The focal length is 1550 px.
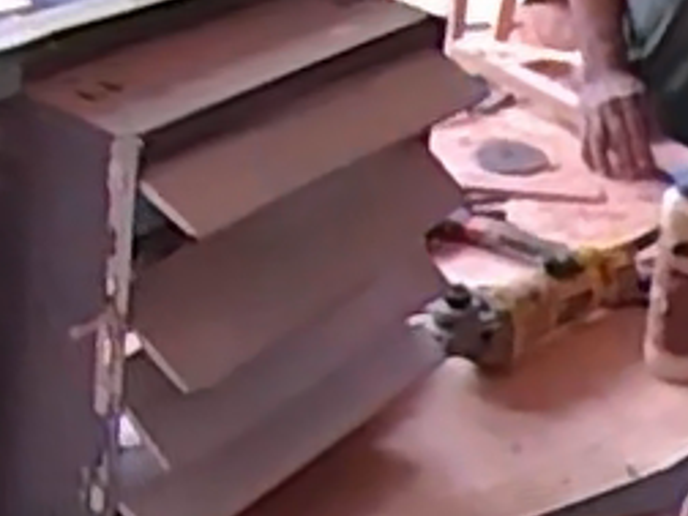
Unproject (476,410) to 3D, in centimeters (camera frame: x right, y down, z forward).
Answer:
(11.9, 13.7, 139.7)

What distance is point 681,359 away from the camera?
147.9cm

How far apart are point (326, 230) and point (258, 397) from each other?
0.13m

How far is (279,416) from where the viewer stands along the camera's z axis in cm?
110.0

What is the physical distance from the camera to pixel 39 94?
0.97 m

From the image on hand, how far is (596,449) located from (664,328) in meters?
0.17

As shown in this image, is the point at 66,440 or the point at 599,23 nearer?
the point at 66,440

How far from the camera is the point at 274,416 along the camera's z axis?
1.09 meters

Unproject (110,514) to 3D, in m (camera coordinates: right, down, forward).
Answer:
(-0.158, 0.174, 1.080)

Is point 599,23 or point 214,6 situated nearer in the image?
point 214,6

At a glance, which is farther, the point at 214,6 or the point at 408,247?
the point at 408,247

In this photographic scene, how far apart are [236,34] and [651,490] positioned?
53.8cm

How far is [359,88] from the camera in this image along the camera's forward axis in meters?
1.09

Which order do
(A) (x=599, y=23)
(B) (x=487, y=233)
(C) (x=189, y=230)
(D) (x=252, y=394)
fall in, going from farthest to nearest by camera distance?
(A) (x=599, y=23), (B) (x=487, y=233), (D) (x=252, y=394), (C) (x=189, y=230)

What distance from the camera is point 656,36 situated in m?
1.97

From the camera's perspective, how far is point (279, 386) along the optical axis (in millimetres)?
1077

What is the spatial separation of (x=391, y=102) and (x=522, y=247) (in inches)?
24.66

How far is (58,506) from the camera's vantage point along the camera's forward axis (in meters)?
1.12

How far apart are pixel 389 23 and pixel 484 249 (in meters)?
0.59

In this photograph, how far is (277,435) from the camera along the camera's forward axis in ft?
3.63

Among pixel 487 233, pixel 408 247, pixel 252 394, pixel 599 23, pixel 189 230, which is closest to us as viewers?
pixel 189 230

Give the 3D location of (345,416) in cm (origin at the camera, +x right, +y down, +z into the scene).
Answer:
(0.1, 11.9, 117.4)

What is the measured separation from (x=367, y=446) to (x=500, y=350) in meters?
0.18
